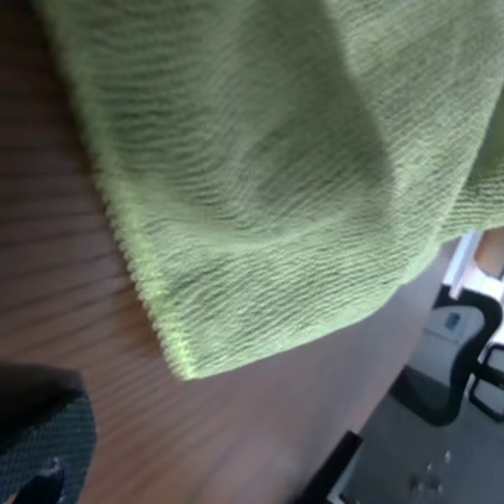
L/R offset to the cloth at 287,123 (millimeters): left by 1
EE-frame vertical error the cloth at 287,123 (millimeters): up by 54
